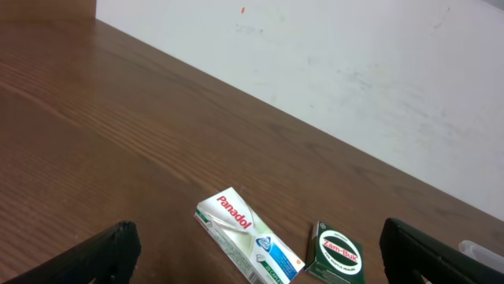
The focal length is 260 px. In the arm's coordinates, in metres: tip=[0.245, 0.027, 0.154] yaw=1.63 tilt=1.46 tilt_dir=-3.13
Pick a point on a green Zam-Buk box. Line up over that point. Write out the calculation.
Green Zam-Buk box: at (335, 264)
Where the gripper would land: below the picture
Gap right in the picture ≈ 0.156 m
Gap up in the picture ≈ 0.100 m
Picture right, in the arm's axes = (cos(yaw), sin(yaw)) = (cos(1.63), sin(1.63)) = (-0.059, 0.998)
Picture up, in the arm's axes = (-sin(yaw), cos(yaw)) = (-0.998, -0.059)
Move = gap right * picture right + gap up * picture up = 0.156 * (-0.059, 0.998) + 0.100 * (-0.998, -0.059) = (-0.109, 0.150) m
New position = tip + move = (0.245, 0.027) + (-0.109, 0.150) = (0.136, 0.177) m
Length of the move = sqrt((-0.109)^2 + 0.150^2) = 0.185 m
Lined up to begin with (within 0.02 m)? 0.185 >= 0.02, so no
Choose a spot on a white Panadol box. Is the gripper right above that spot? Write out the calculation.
White Panadol box: at (268, 263)
Where the gripper would land: below the picture
Gap right in the picture ≈ 0.074 m
Gap up in the picture ≈ 0.080 m
Picture right, in the arm's axes = (cos(yaw), sin(yaw)) = (cos(1.63), sin(1.63)) = (-0.059, 0.998)
Picture up, in the arm's axes = (-sin(yaw), cos(yaw)) = (-0.998, -0.059)
Move = gap right * picture right + gap up * picture up = 0.074 * (-0.059, 0.998) + 0.080 * (-0.998, -0.059) = (-0.084, 0.069) m
New position = tip + move = (0.245, 0.027) + (-0.084, 0.069) = (0.161, 0.096) m
Length of the move = sqrt((-0.084)^2 + 0.069^2) = 0.109 m
Lined up (within 0.02 m)? 0.109 >= 0.02, so no
